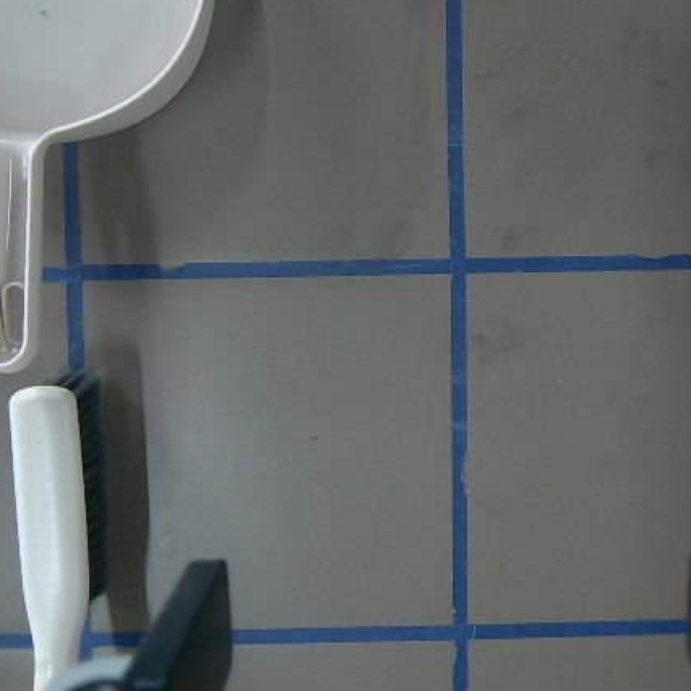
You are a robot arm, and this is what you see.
> What's the sideways correction so the jaws line up with the white brush handle at x=44, y=416?
Left: 0.217 metres.
> What distance along the pointing axis separates the jaws from the white brush handle at x=44, y=416?
0.270 metres.
